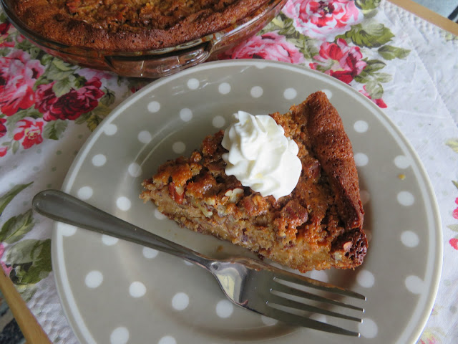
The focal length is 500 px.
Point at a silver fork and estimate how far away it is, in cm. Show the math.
Location: (227, 273)
Opposite edges: (35, 196), (358, 319)
Apparent span = √((358 - 35)² + (319 - 196)²) = 346 px
True span ≈ 17.9 cm
Depth = focal length · true span / apparent span = 500 · 17.9 / 346 = 25.9 cm
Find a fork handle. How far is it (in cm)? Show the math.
Location: (106, 224)
Opposite edges: (33, 197), (210, 263)
Apparent span = √((210 - 33)² + (263 - 197)²) = 189 px
True span ≈ 9.8 cm
Depth = focal length · true span / apparent span = 500 · 9.8 / 189 = 25.9 cm
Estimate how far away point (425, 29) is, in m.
0.346
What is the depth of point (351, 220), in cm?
25.0
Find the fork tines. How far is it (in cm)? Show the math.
Location: (298, 304)
Opposite edges: (270, 291), (361, 319)
Apparent span = √((361 - 270)² + (319 - 291)²) = 95 px
True span ≈ 4.8 cm
Depth = focal length · true span / apparent span = 500 · 4.8 / 95 = 25.3 cm
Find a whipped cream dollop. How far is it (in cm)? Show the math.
Location: (261, 155)
Opposite edges: (234, 114), (290, 192)
Apparent span = √((290 - 234)² + (192 - 114)²) = 96 px
True span ≈ 4.9 cm
Depth = focal length · true span / apparent span = 500 · 4.9 / 96 = 25.5 cm
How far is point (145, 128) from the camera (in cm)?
29.2
